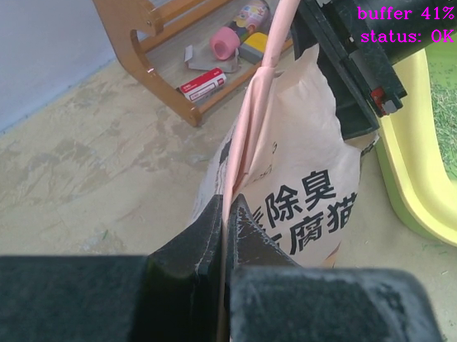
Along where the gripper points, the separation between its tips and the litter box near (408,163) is 0.132 m.
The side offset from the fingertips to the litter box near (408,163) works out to 0.178 m right.
